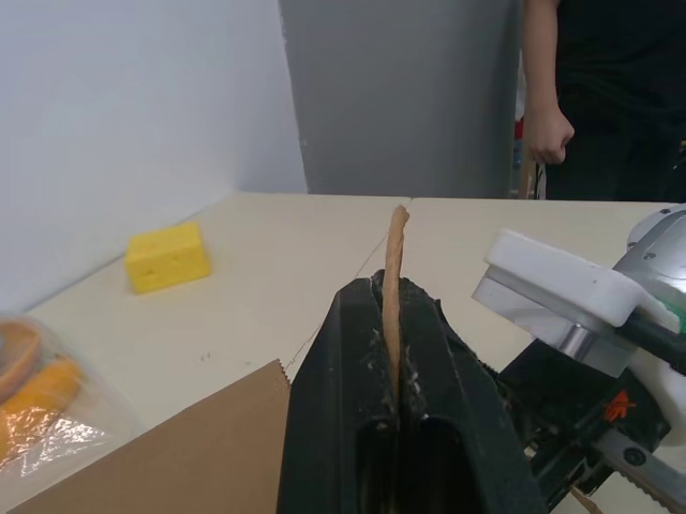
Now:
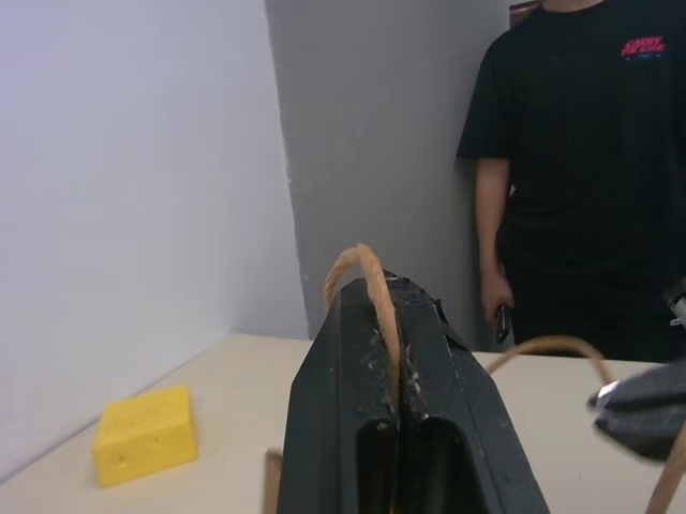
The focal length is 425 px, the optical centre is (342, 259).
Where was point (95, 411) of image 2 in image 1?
[121, 247]
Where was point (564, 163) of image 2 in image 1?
[566, 16]
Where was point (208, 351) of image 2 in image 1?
[215, 204]
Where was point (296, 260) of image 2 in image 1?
[295, 125]
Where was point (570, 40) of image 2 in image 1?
out of view
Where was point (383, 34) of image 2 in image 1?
out of view
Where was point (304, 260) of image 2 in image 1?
[303, 125]
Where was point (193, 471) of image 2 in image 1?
[208, 283]
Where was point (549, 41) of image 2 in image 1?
out of view
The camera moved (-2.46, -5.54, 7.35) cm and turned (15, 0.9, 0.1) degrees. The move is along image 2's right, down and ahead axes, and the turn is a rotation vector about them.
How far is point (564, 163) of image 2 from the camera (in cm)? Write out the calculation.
In image 1: (566, 16)
Lens distortion: small
Without the rotation = (566, 16) rotated by (-15, -0.9, -0.1) degrees = (535, 148)
Shift in x = 535 - 564 = -29 px
Pixels from centre = 535 - 342 = 193 px
Depth = (focal length * move right - pixels from centre * move ahead) / shift = (425 * (-2.46) - 193 * 7.35) / (-29) = (-1045.5 - 1418.55) / (-29) = -2464.05 / (-29) = 85.0 cm
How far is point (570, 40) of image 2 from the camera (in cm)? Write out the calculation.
In image 1: out of view, so can't triangulate
Depth by eye: about 84.1 cm
